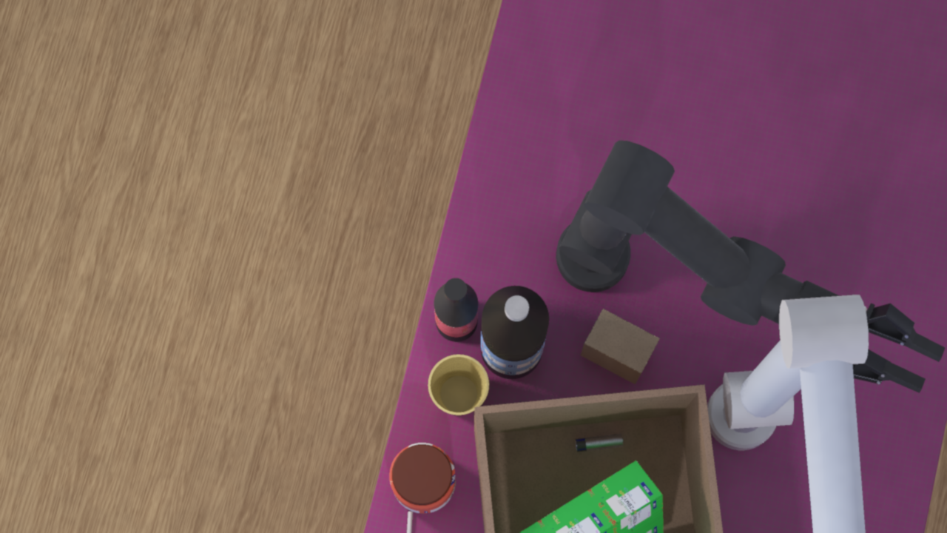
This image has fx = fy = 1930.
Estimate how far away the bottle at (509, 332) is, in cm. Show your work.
Physical span ~ 8.5 cm
Edges: (481, 332), (547, 332)
Span in the image = 547 - 481 = 66 px
Distance from the camera = focal length * physical span / span in the image = 1930 * 8.5 / 66 = 248.6 cm
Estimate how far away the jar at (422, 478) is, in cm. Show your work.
Physical span ~ 9.4 cm
Edges: (418, 443), (427, 512)
Span in the image = sqrt((427 - 418)**2 + (512 - 443)**2) = 70 px
Distance from the camera = focal length * physical span / span in the image = 1930 * 9.4 / 70 = 259.2 cm
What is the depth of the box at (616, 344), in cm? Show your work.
Physical span ~ 8.6 cm
Edges: (591, 331), (647, 361)
Span in the image = sqrt((647 - 591)**2 + (361 - 331)**2) = 64 px
Distance from the camera = focal length * physical span / span in the image = 1930 * 8.6 / 64 = 259.3 cm
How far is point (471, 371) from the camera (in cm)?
269.2
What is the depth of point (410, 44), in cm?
364.4
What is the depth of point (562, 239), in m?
2.742
